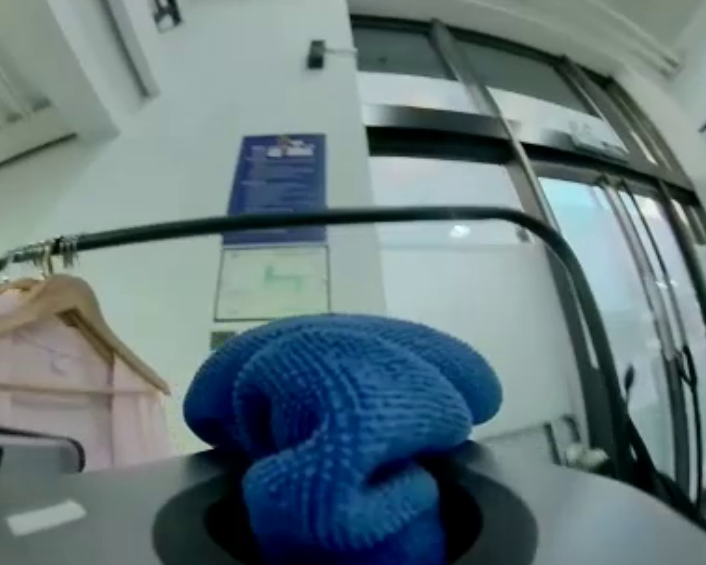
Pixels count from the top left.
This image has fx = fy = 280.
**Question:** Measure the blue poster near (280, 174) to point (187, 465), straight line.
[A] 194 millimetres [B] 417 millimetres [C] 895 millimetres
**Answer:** [C]

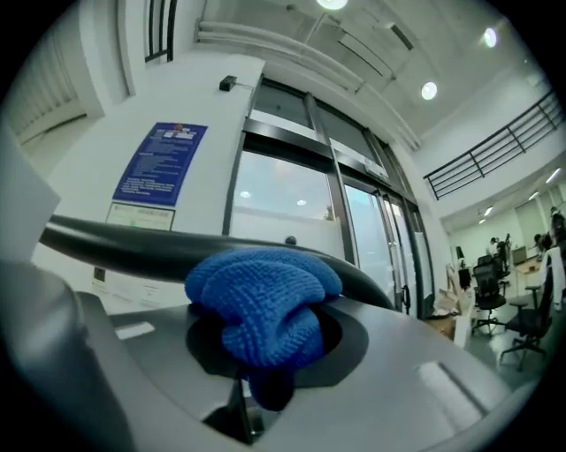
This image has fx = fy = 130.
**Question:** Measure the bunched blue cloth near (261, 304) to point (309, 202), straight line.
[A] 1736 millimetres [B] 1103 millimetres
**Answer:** [B]

